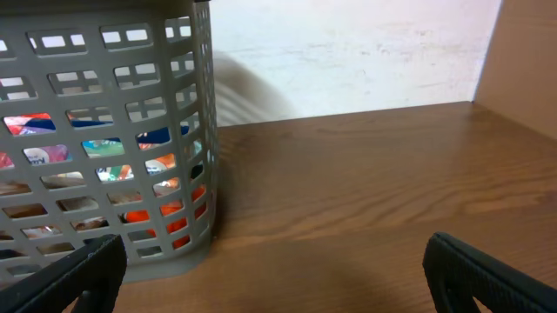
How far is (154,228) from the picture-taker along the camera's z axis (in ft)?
0.78

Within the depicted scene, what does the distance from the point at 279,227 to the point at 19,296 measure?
0.30 m

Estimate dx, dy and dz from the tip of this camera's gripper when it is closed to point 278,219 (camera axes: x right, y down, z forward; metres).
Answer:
(0.003, 0.046, 0.262)

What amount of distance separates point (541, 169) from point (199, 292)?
507 mm

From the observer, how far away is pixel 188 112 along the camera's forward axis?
205mm

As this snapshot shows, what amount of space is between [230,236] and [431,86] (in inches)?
22.28

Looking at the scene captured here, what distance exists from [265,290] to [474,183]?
330 mm

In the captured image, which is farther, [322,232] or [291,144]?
[291,144]

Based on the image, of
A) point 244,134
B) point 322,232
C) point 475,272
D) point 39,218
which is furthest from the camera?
point 244,134

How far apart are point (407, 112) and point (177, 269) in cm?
56.4

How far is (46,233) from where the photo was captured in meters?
0.23

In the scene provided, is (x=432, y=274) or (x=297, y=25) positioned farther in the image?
(x=297, y=25)

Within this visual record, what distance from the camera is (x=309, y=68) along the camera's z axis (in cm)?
58.3

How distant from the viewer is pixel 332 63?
584mm

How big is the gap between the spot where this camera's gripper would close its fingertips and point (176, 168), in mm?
145

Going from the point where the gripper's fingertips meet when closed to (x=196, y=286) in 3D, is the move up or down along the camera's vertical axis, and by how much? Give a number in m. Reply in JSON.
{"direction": "down", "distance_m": 0.096}

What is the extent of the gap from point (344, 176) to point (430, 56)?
0.38 meters

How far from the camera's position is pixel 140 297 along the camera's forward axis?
271mm

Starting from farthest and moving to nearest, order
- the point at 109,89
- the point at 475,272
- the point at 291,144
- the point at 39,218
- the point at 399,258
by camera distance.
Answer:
the point at 291,144 > the point at 399,258 > the point at 39,218 > the point at 109,89 > the point at 475,272

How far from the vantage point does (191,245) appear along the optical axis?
272 millimetres

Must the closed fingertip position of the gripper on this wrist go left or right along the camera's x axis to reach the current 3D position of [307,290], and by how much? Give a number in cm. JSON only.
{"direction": "right", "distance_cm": 3.1}

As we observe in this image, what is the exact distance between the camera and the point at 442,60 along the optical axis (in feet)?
2.00

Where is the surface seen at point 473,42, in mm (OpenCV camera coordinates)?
(420, -241, 595)

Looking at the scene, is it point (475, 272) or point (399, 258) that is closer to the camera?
point (475, 272)

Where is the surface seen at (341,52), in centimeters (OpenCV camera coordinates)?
(13.4, -21.0, 57.4)

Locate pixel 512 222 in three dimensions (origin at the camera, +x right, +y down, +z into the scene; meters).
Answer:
(0.280, 0.079, 0.331)

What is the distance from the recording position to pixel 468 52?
23.87 inches
